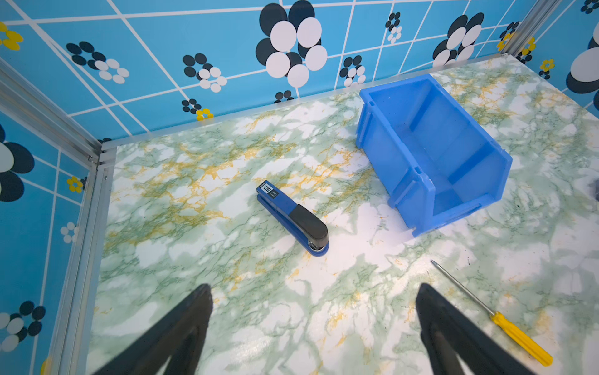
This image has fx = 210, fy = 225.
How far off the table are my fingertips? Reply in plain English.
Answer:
The fingertips are 24.3 cm off the table.
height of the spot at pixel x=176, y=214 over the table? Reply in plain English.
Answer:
Relative to the table, the height of the spot at pixel x=176, y=214 is 0.0 cm.
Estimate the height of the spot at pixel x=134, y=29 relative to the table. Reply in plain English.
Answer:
Measured up from the table, the spot at pixel x=134, y=29 is at 16.7 cm.
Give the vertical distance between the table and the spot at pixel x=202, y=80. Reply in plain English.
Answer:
Measured up from the table, the spot at pixel x=202, y=80 is at 6.7 cm.
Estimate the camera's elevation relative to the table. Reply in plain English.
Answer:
The camera is 35.0 cm above the table.
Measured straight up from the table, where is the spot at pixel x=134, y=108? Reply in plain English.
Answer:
Measured up from the table, the spot at pixel x=134, y=108 is at 3.9 cm.
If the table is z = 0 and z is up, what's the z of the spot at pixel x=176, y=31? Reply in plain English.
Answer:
The spot at pixel x=176, y=31 is 15.5 cm above the table.
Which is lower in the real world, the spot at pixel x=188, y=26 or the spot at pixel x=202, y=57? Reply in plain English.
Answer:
Of the spot at pixel x=188, y=26 and the spot at pixel x=202, y=57, the spot at pixel x=202, y=57 is lower.
